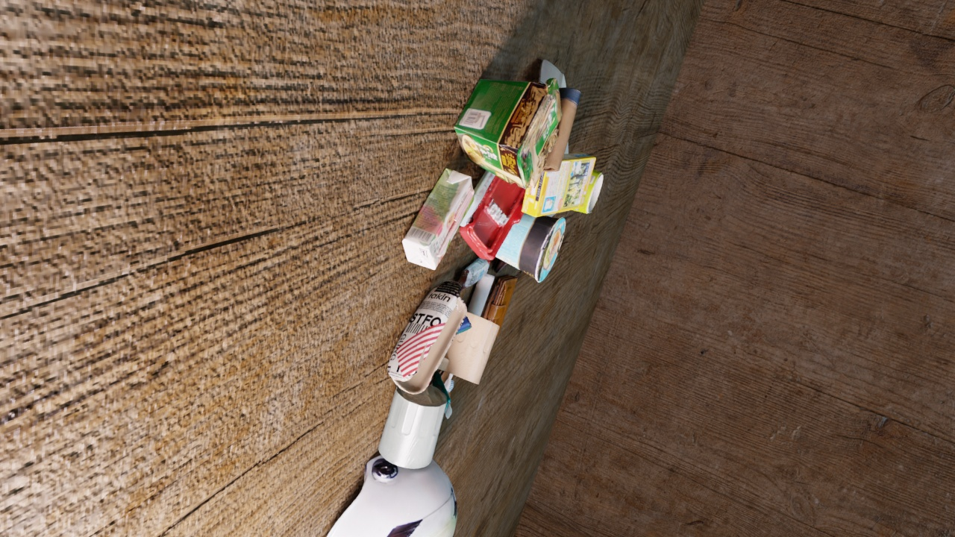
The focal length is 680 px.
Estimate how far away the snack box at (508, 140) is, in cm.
87.8
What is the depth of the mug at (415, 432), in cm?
104.0
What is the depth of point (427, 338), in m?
0.930
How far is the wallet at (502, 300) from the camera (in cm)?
134.7
